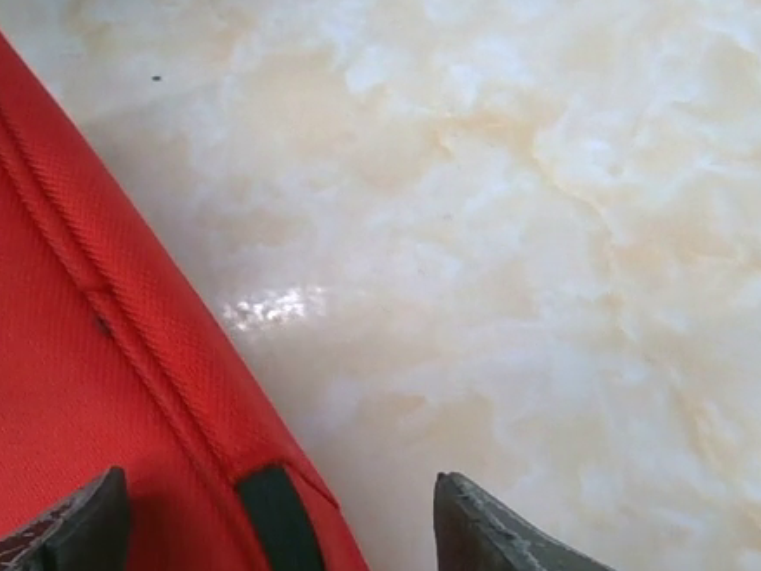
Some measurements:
The distance separating the black zipper edging at (x=266, y=490) from the fingertips is 0.7 centimetres.
